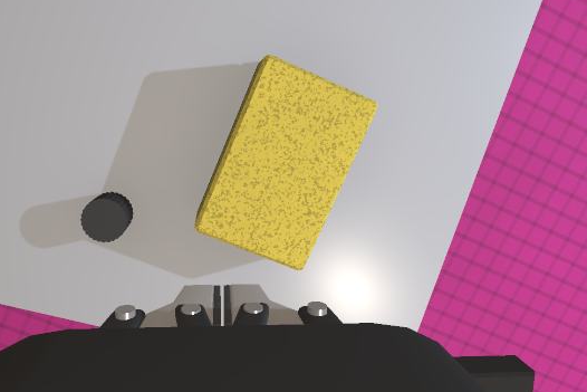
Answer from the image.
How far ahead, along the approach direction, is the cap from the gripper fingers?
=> 113 mm
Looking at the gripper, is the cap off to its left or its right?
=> Left
